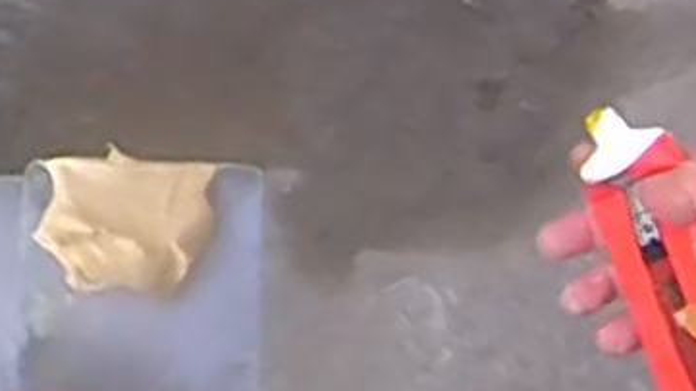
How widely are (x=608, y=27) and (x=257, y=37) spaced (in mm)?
292

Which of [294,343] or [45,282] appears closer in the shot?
[45,282]

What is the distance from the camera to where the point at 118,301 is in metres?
0.435

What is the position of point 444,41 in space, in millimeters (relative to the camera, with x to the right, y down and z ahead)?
(78, -125, 1127)

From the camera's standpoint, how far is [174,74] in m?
1.137

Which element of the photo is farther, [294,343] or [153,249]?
[294,343]

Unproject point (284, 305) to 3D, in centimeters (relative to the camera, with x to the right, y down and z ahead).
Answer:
(-4.5, 7.9, 102.2)

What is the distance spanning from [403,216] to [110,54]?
0.286 m

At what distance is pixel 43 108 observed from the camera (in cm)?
112.6

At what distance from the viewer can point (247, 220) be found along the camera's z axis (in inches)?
17.53

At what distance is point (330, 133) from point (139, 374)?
67.2 cm

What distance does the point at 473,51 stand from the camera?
1124 mm

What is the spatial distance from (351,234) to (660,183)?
0.582 m

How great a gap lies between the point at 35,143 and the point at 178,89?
11.8 cm

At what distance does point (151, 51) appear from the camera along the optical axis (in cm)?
114.7

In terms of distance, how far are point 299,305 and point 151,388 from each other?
1.934ft

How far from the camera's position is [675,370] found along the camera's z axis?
0.507 m

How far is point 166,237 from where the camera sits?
41.8 cm

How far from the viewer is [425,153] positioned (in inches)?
42.39

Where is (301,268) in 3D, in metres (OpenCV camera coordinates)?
(-0.034, 0.054, 1.041)
